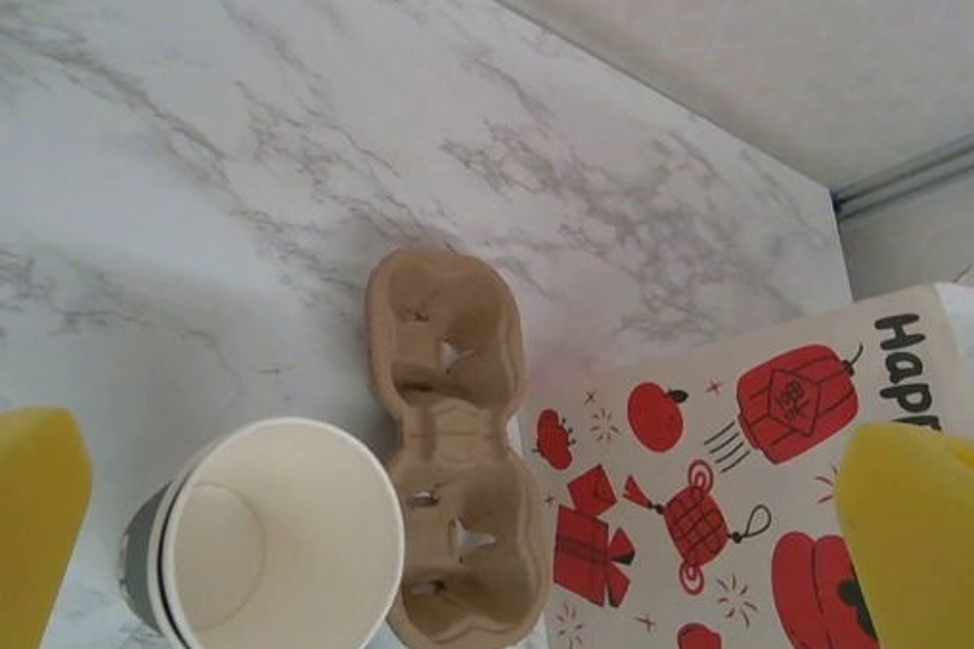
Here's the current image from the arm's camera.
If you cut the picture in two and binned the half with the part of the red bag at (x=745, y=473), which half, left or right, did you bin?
Right
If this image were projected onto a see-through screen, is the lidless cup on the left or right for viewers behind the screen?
Right
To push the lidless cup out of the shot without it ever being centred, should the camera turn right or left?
Right
